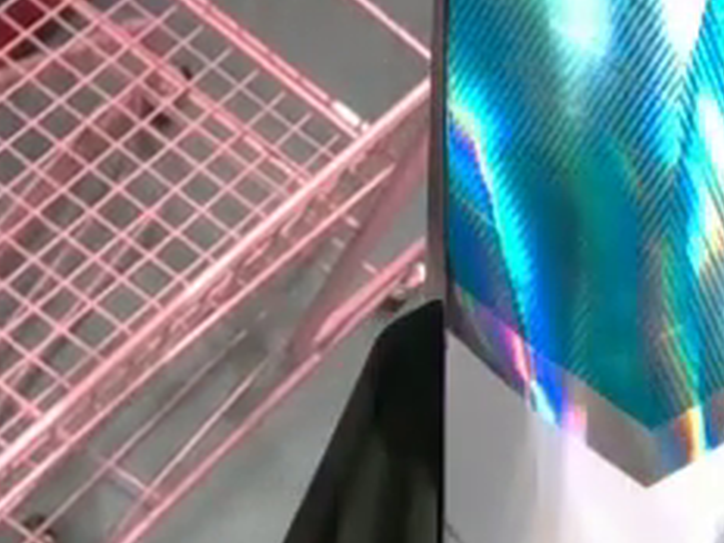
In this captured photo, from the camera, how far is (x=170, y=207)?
4.381 ft

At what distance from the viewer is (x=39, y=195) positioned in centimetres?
131.7

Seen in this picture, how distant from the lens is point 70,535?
46.56 inches

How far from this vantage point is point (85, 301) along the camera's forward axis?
49.73 inches

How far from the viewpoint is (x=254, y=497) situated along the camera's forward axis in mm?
1246

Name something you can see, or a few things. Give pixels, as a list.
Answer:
- long box [628,157]
